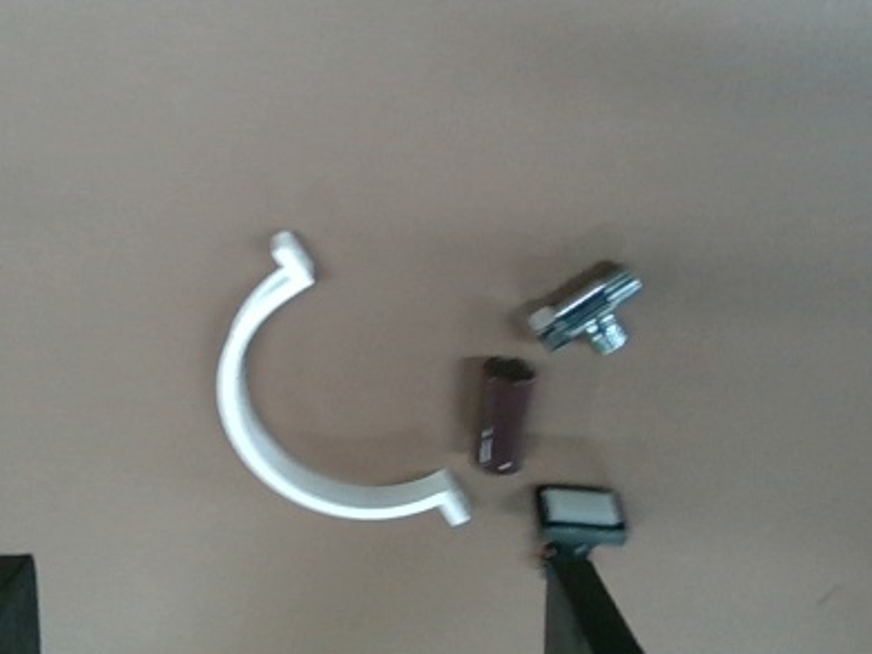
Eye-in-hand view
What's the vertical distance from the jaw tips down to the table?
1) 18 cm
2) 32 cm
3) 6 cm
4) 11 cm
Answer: 2)
